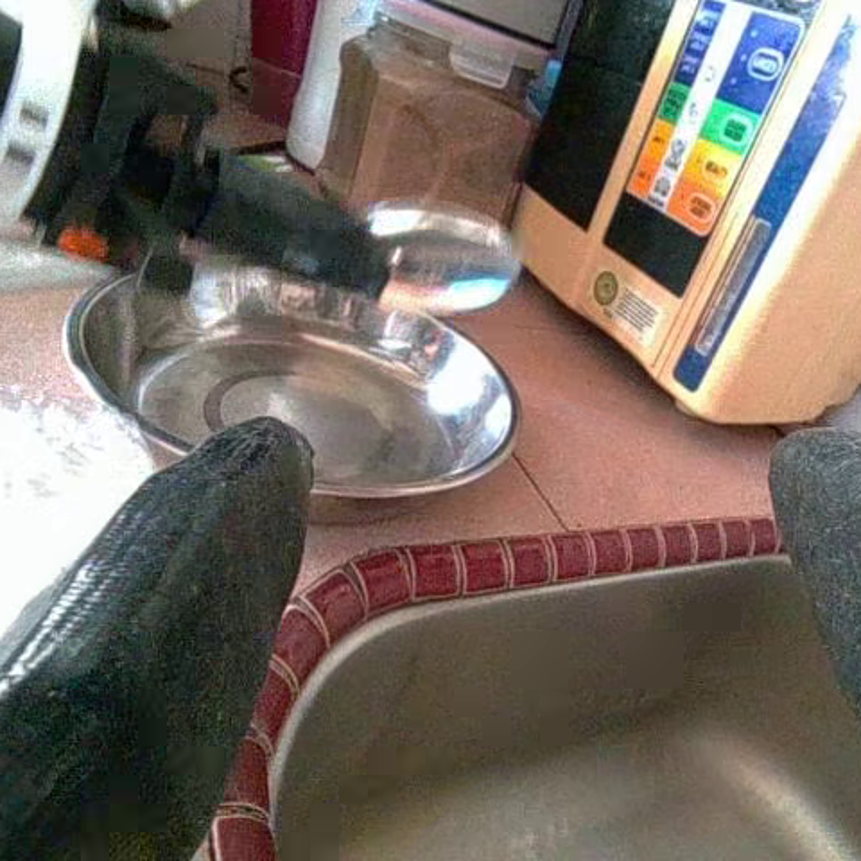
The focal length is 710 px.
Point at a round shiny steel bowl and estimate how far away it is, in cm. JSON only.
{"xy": [406, 411], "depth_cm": 32.1}
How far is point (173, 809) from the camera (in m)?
0.062
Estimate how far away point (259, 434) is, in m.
0.089
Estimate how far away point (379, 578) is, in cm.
24.1
